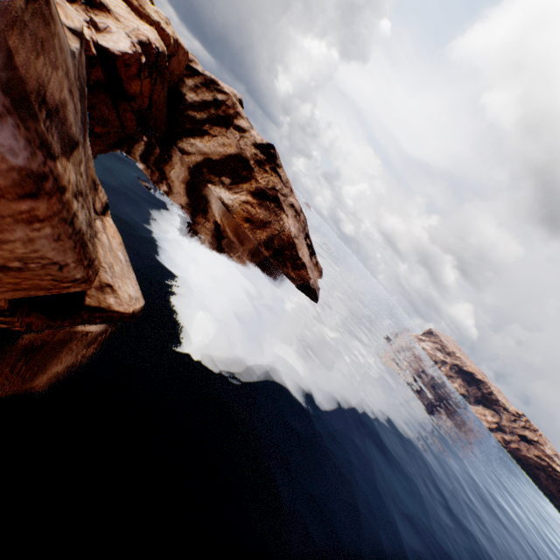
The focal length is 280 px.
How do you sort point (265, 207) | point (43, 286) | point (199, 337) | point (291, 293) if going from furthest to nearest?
point (265, 207) → point (291, 293) → point (199, 337) → point (43, 286)

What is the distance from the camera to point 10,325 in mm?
6148

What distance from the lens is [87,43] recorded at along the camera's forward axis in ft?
70.7

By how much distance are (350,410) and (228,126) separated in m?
37.4

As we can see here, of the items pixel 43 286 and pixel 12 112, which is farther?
pixel 43 286

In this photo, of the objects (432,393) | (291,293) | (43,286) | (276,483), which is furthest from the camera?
(432,393)

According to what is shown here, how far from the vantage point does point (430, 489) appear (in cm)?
2420

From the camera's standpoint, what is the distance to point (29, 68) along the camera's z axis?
3.74 meters

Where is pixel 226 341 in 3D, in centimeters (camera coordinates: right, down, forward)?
(-304, 349, 1583)

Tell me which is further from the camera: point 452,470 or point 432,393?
point 432,393

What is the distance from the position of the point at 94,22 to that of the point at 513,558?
63272 mm

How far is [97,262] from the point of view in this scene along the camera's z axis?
19.5 feet

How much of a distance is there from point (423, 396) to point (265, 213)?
45.0 meters

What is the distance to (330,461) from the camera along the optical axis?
15.8 metres

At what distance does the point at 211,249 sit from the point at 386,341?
5397 centimetres

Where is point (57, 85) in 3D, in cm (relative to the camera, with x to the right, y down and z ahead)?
(-354, -310, 446)

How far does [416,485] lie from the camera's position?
22.7 meters

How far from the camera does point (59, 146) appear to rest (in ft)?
15.0

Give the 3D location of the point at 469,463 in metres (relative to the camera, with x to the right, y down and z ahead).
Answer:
(29.79, 28.83, 44.03)

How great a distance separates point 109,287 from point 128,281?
5.14 ft

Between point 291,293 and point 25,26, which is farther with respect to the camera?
point 291,293

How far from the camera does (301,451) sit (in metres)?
14.4

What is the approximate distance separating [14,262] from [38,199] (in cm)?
127
